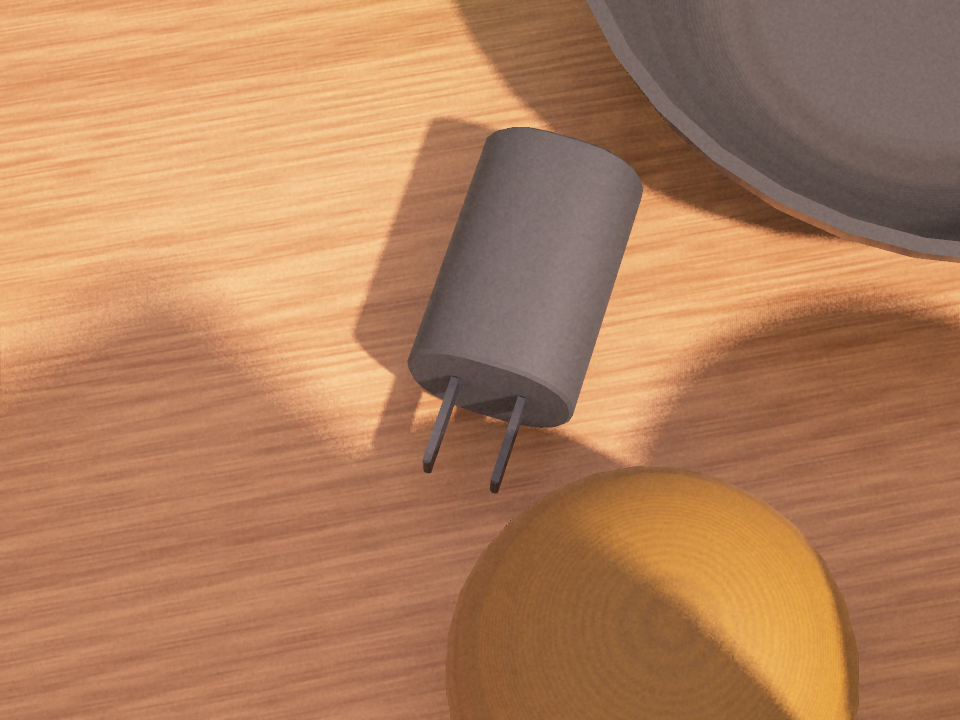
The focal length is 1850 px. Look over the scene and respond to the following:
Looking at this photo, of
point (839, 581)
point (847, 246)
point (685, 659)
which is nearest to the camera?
point (685, 659)

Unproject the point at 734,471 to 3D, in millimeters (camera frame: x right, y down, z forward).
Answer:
(48, 21, 347)

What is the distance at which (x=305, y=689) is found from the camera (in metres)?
0.332

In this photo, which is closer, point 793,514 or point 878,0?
point 793,514

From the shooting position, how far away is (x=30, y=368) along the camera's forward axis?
35.4 centimetres

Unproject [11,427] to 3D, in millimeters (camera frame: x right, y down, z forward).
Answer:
(-89, 13, 350)

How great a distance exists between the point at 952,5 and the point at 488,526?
0.480 feet

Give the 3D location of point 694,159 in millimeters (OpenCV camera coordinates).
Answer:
(43, -40, 371)

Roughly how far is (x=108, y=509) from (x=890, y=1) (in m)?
0.188

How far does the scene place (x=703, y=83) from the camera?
362 mm

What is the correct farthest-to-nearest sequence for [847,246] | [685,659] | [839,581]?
[847,246] > [839,581] > [685,659]

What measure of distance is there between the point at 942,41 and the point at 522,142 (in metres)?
0.097

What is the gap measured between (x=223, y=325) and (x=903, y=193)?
0.442 feet

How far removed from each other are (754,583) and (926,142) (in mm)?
131

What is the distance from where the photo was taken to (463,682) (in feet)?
0.936

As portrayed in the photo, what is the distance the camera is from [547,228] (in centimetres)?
33.5

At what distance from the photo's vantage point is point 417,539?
342 mm

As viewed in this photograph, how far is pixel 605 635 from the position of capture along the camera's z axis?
0.269 meters

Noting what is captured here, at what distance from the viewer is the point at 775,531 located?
0.936 feet

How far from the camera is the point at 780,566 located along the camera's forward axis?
0.279 meters

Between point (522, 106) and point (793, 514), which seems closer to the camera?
point (793, 514)
